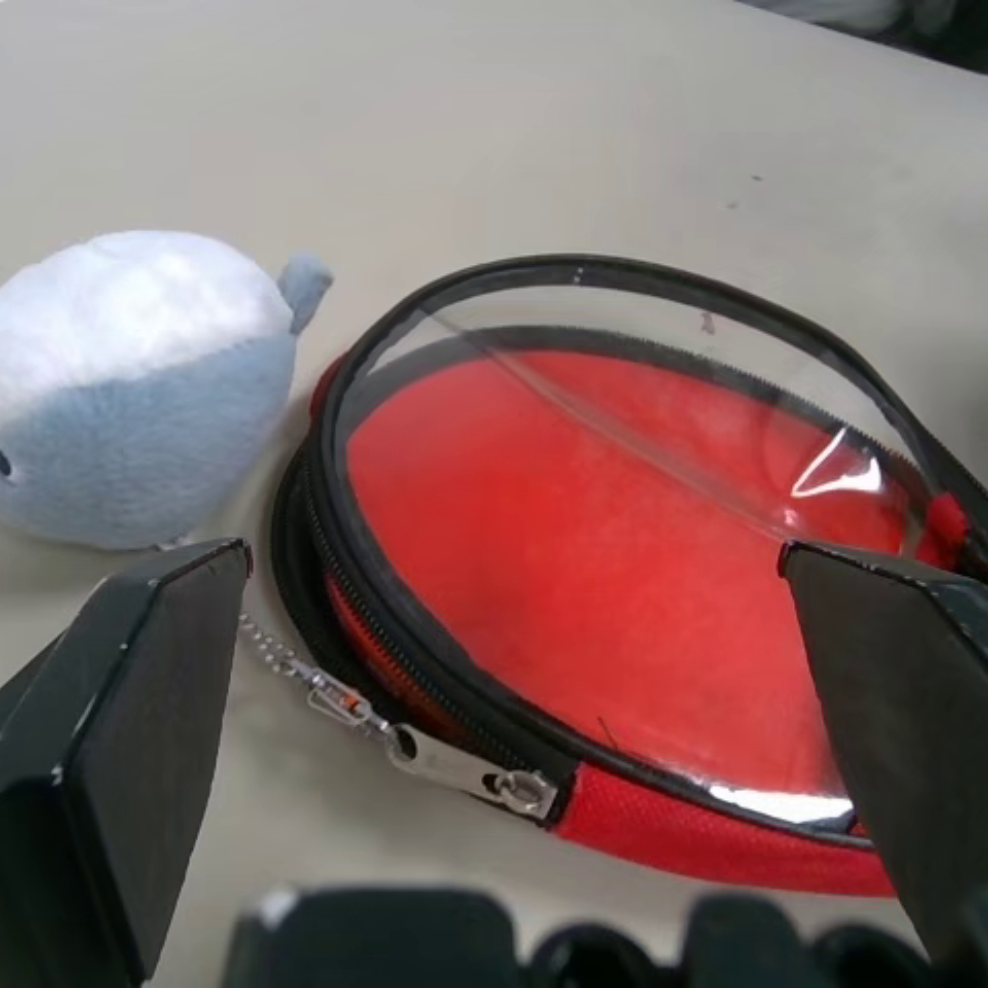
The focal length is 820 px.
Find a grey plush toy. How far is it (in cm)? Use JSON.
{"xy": [108, 402], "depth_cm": 16.1}
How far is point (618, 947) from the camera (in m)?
0.056
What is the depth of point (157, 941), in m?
0.070
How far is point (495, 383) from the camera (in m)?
0.218
